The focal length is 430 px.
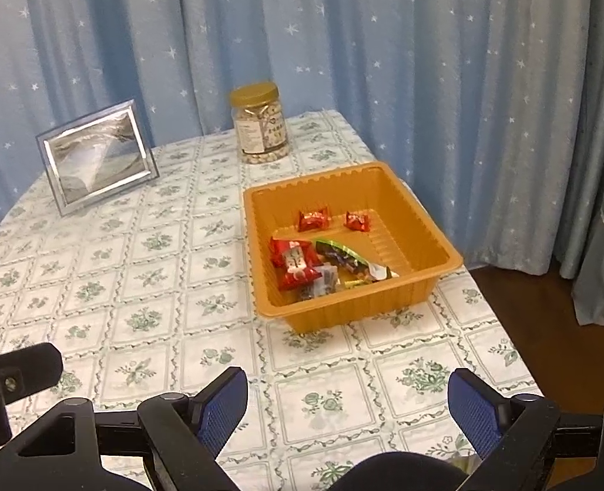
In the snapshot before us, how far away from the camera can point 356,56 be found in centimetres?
107.7

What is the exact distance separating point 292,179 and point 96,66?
685 mm

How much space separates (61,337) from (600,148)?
57.98 inches

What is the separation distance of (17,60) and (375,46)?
36.45 inches

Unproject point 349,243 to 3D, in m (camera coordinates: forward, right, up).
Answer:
(0.598, 0.065, 0.002)

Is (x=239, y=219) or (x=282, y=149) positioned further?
(x=282, y=149)

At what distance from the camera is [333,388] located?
16.07 inches

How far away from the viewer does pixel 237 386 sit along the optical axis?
116 millimetres

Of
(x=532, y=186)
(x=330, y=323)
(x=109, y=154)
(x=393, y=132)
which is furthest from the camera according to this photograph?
(x=532, y=186)

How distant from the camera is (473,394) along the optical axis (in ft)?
0.332

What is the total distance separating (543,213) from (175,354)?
134.5 cm

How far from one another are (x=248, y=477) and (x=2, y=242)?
74.7 cm

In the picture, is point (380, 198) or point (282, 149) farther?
point (282, 149)

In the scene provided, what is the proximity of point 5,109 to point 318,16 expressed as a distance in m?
0.831

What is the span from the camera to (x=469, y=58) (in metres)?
1.060

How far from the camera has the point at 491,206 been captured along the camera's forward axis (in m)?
1.447

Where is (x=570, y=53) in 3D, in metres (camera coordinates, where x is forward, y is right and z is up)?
(1.031, 0.769, 0.585)

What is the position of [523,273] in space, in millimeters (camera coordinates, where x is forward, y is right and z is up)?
(1558, 860, -103)

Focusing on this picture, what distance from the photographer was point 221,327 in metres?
0.503

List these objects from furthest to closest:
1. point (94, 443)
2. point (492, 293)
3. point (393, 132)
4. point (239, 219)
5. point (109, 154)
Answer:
point (492, 293) > point (393, 132) > point (109, 154) > point (239, 219) > point (94, 443)

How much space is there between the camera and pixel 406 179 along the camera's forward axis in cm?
129.8

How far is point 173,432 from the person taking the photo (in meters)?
0.076

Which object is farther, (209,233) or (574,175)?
(574,175)
